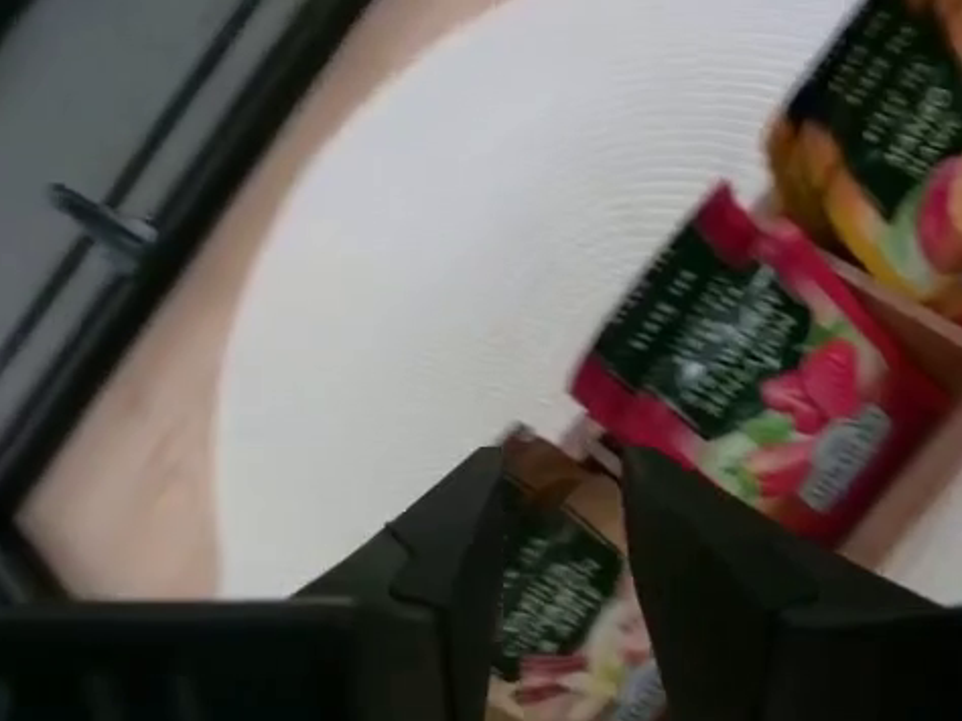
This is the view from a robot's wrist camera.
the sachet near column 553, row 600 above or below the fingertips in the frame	below
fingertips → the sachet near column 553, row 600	58 mm
